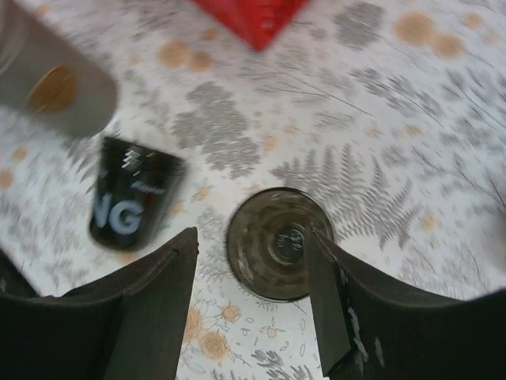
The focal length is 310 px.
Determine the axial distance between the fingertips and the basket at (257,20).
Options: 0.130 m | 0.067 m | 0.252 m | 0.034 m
0.252 m
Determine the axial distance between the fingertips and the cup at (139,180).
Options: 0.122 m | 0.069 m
0.122 m
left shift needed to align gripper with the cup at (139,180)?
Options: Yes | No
Yes
